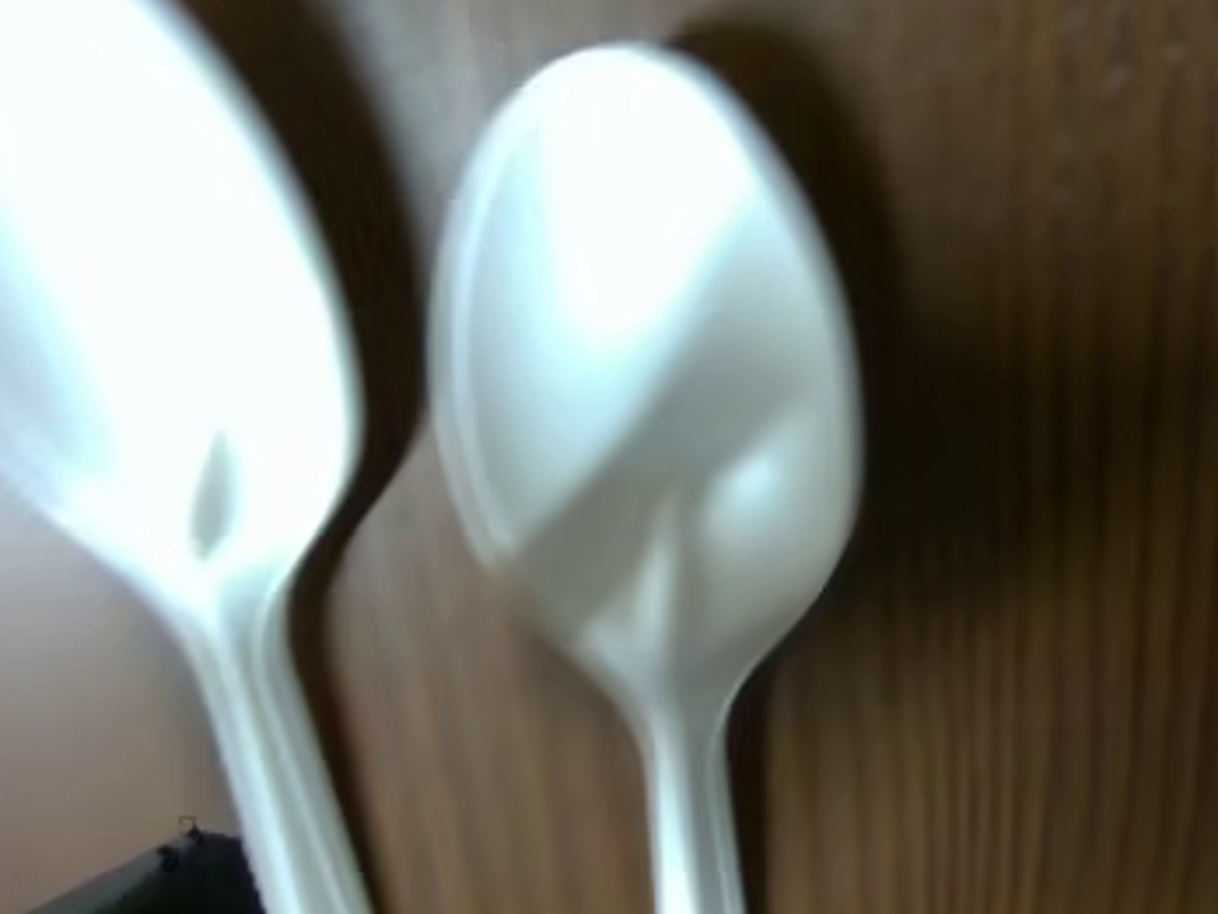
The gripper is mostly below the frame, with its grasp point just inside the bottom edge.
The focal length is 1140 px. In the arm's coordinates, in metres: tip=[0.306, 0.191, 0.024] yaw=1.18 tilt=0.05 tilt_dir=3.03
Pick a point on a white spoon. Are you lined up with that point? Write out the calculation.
White spoon: pixel (645, 383)
Spot straight below the gripper: (773, 675)
Gap right in the picture ≈ -0.013 m
Gap up in the picture ≈ 0.036 m
Picture right, in the arm's axes = (cos(yaw), sin(yaw)) = (cos(1.18), sin(1.18)) = (0.381, 0.925)
Picture up, in the arm's axes = (-sin(yaw), cos(yaw)) = (-0.925, 0.381)
Move = gap right × picture right + gap up × picture up = -0.013 × (0.381, 0.925) + 0.036 × (-0.925, 0.381) = (-0.038, 0.002) m
New position = tip + move = (0.306, 0.191) + (-0.038, 0.002) = (0.268, 0.193) m
Length of the move = √((-0.038)² + 0.002²) = 0.038 m
Lined up (within 0.02 m)? 0.038 ≥ 0.02, so no
